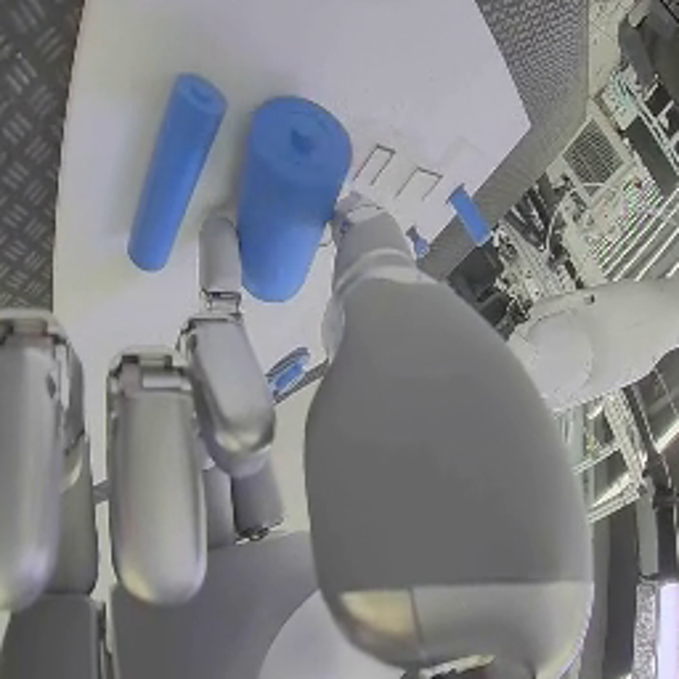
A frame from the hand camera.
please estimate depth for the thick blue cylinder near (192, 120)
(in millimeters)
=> Approx. 78 millimeters
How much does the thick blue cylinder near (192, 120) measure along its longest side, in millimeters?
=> Approx. 48 millimeters
